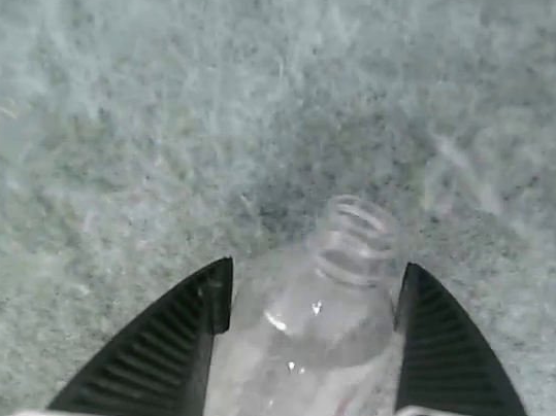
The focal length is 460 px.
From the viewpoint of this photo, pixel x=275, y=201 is 131 mm away.
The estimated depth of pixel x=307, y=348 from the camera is 137 mm.
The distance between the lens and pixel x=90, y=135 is 126 mm.
